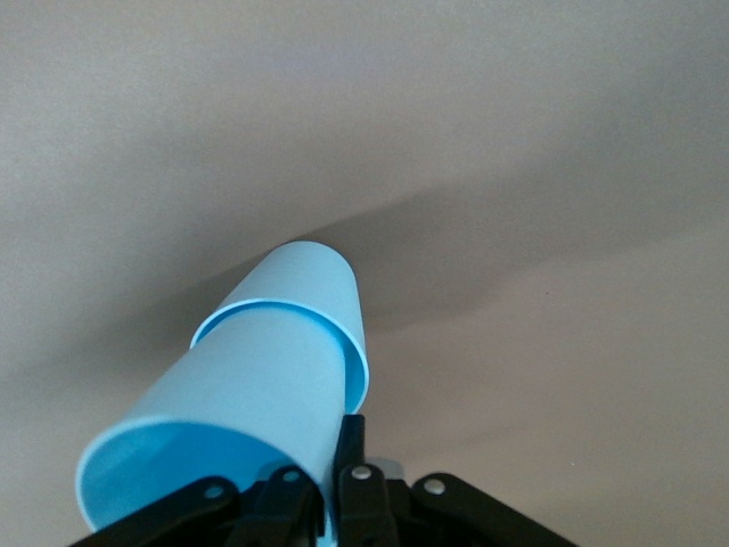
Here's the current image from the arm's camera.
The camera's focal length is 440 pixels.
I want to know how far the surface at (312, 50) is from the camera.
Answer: 20.2 centimeters
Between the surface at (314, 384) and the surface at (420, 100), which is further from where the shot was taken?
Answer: the surface at (420, 100)
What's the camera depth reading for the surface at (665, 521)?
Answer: 34.5 centimeters
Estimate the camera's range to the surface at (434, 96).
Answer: 21.0 centimeters
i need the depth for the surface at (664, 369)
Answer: 28.0 centimeters
